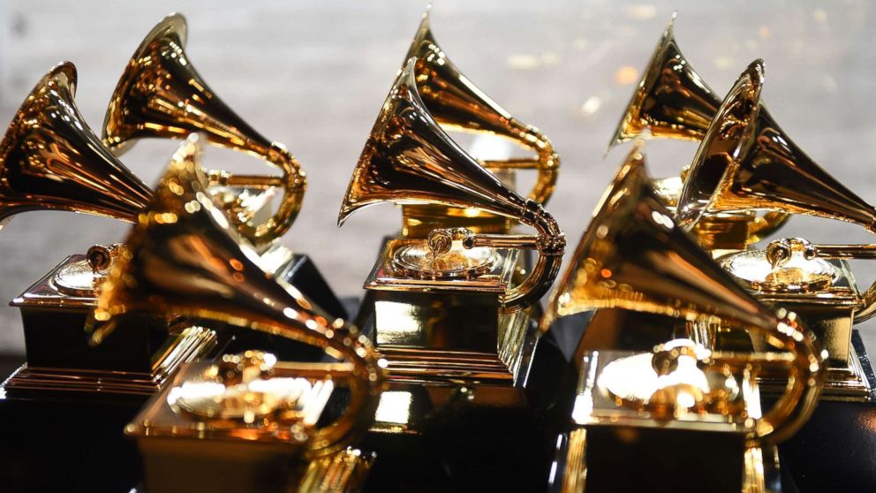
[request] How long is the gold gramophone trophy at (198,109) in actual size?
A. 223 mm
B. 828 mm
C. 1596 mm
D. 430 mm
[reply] A. 223 mm
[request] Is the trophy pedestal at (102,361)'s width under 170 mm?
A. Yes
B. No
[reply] A. Yes
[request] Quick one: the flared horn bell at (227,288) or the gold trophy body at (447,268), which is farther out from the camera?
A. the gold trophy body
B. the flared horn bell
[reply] A. the gold trophy body
